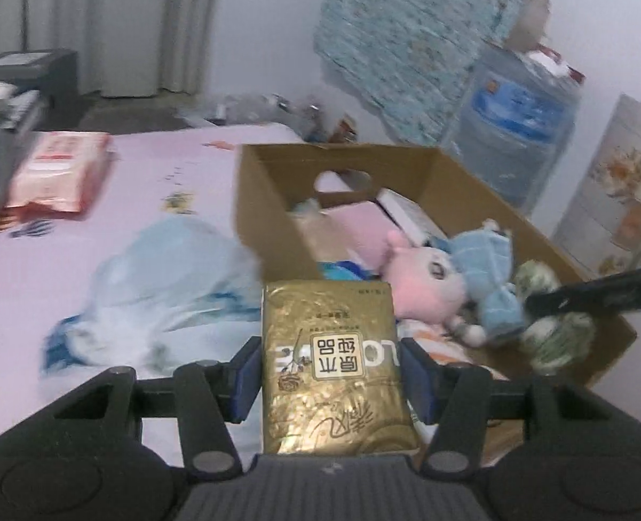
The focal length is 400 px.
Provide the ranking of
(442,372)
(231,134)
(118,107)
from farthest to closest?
1. (118,107)
2. (231,134)
3. (442,372)

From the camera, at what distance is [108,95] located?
6.670 feet

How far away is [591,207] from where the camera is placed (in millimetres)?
655

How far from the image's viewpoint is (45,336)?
30.3 centimetres

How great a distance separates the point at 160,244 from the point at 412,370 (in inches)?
8.97

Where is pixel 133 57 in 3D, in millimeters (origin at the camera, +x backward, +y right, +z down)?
(-1928, -1111, -1182)

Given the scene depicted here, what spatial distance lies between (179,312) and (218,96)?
6.946 ft

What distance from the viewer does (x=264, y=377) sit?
4.99 inches

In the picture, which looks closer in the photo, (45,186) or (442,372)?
(442,372)

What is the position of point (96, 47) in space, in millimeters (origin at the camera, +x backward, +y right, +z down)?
(-1829, -1338, -1244)

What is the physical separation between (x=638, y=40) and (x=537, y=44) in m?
0.28

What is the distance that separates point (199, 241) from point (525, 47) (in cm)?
83.4

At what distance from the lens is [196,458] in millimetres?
63

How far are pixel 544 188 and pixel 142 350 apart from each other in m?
1.03

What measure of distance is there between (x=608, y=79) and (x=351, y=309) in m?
1.00

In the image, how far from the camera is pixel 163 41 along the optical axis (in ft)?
6.42

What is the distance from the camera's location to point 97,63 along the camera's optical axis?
74.40 inches

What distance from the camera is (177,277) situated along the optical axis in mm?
260

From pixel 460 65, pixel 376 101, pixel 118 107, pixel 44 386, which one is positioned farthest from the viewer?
pixel 118 107

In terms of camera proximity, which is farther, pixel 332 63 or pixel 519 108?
pixel 332 63

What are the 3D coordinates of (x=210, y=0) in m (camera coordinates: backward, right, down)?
(-1.826, -0.630, -1.454)

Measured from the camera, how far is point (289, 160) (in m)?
0.45

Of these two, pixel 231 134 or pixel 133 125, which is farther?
pixel 133 125
